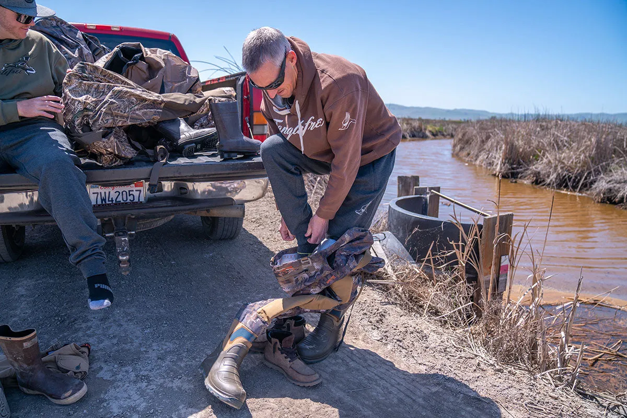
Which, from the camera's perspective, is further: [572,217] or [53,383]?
[572,217]

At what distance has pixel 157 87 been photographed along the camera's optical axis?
11.8ft

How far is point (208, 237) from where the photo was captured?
4309 mm

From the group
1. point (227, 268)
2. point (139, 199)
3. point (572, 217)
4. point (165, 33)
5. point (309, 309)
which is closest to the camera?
point (309, 309)

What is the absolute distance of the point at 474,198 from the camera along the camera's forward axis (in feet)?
30.1

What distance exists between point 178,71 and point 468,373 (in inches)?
122

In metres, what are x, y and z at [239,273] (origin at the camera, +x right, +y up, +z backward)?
(-0.58, -0.51, -3.68)

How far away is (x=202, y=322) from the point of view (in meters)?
2.92

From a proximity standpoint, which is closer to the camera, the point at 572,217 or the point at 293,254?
the point at 293,254

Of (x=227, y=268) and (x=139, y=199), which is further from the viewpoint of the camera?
(x=227, y=268)

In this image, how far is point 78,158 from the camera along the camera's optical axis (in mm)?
2740

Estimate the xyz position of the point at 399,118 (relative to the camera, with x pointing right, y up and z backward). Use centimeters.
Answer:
(658, 686, -3541)

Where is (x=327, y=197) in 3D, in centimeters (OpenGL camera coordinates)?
(7, 6, -235)

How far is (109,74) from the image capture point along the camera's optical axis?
119 inches

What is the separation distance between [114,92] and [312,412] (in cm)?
220

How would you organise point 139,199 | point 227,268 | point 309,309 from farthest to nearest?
point 227,268
point 139,199
point 309,309

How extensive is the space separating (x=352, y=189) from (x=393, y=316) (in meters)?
1.22

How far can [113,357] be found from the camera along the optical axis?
2.50 m

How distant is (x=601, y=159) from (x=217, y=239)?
9.44 metres

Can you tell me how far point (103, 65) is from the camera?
3.39 metres

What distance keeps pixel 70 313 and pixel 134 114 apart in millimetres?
1320

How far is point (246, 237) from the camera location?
4504mm

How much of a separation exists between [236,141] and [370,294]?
1.54m
